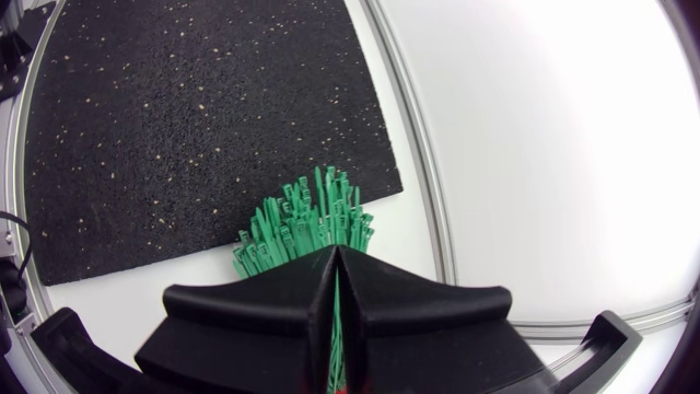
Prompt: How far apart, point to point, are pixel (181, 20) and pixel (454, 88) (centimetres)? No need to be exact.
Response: Approximately 52 cm.

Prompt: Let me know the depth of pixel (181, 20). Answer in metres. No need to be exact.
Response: Approximately 0.24 m.

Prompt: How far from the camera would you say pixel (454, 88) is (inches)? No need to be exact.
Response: Approximately 18 in.

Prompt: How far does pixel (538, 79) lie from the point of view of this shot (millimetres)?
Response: Approximately 320 mm.

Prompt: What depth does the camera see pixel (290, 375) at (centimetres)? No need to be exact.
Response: Approximately 3 cm.

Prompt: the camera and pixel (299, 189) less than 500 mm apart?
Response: Yep.

